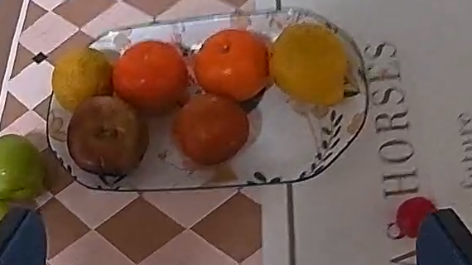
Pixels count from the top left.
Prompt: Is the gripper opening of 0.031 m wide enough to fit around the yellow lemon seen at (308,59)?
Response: No.

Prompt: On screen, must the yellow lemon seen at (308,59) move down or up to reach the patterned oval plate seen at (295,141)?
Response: down

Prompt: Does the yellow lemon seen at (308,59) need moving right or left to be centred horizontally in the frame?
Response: left

